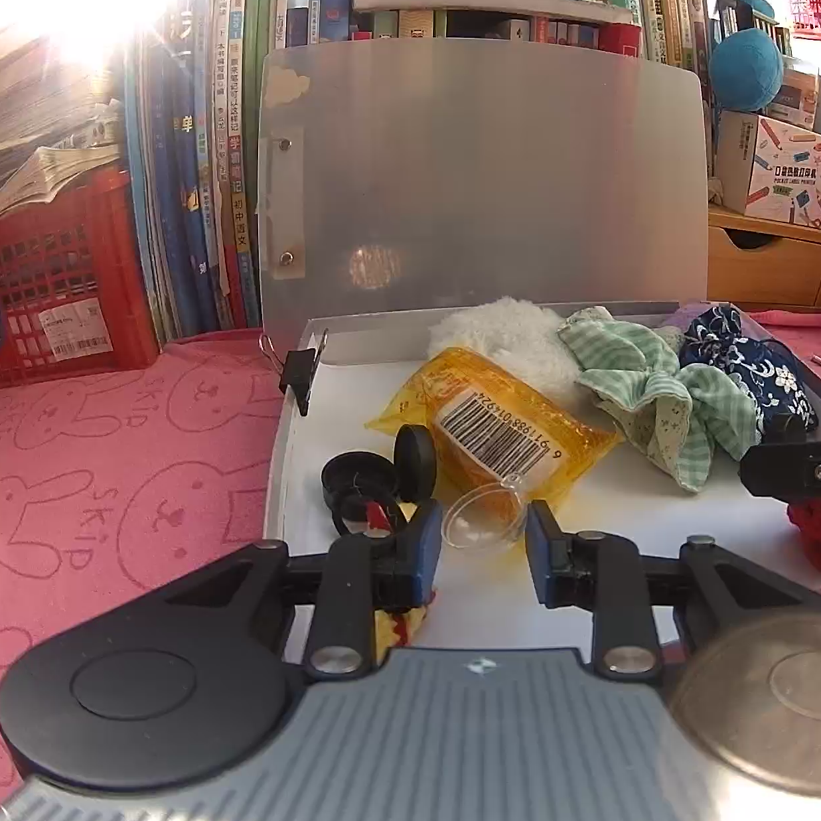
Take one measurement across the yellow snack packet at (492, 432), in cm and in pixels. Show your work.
True size: about 5.1 cm
Endpoints: (461, 489), (521, 382)
Apparent size = sqrt((521 - 461)^2 + (489 - 382)^2) = 123 px
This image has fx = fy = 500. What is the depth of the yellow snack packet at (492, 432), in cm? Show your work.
Distance = focal length * true size / apparent size = 500 * 5.1 / 123 = 20.7 cm
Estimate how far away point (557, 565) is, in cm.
10.0
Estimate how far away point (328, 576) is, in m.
0.082
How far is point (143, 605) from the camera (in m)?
0.062
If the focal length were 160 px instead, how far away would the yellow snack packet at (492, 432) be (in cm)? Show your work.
Distance = focal length * true size / apparent size = 160 * 5.1 / 123 = 6.6 cm
